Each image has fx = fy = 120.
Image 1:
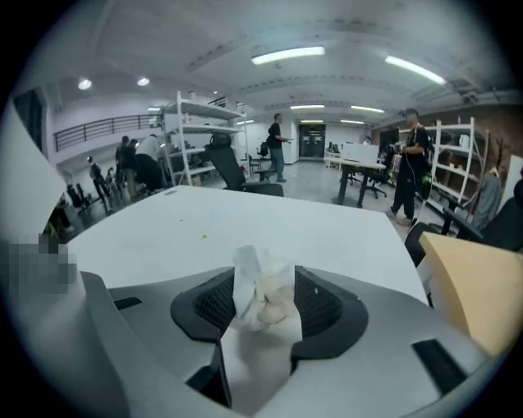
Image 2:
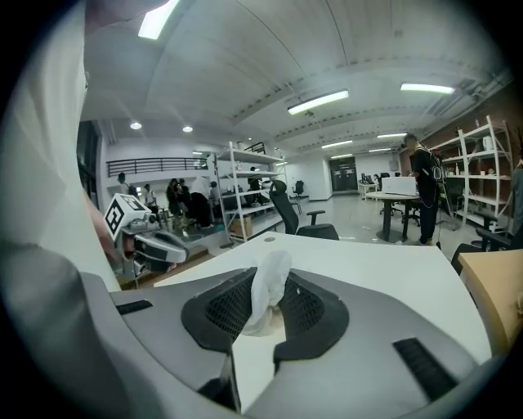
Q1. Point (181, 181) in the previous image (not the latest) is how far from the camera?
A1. The depth is 6.8 ft.

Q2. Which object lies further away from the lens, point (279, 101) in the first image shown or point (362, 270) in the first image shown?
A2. Point (279, 101) in the first image shown, by depth.

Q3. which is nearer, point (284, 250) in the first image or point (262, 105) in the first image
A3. It's point (284, 250) in the first image.

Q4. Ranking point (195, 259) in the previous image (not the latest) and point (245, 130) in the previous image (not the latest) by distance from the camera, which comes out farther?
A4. Point (245, 130) in the previous image (not the latest) is more distant.

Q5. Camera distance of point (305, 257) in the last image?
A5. 1.3 ft or so.

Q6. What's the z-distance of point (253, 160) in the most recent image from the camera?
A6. Close to 9.9 ft.

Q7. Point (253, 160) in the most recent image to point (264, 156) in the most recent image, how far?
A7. Just about 1.1 ft.

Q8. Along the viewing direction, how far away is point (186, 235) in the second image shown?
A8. It's about 7.9 ft away.

